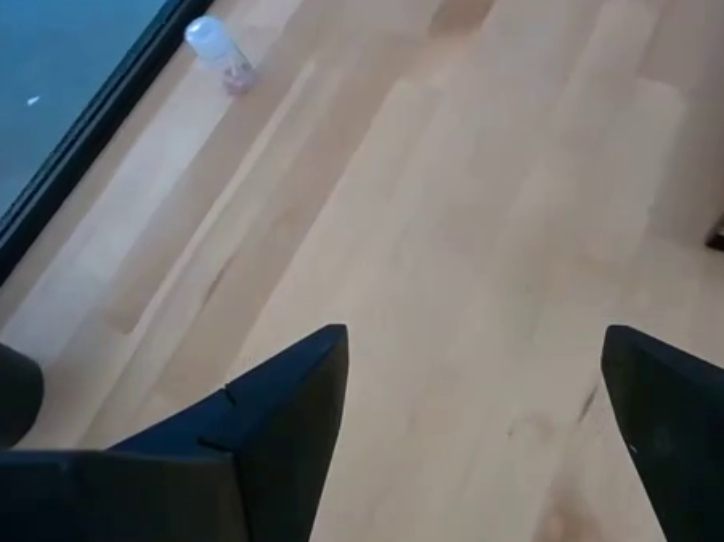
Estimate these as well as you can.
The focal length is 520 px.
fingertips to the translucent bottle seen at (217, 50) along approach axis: 38.6 cm
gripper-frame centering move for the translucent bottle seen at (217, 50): 19.3 cm to the left / 7.9 cm up
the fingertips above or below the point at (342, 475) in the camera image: above
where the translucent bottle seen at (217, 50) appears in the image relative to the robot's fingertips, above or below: above
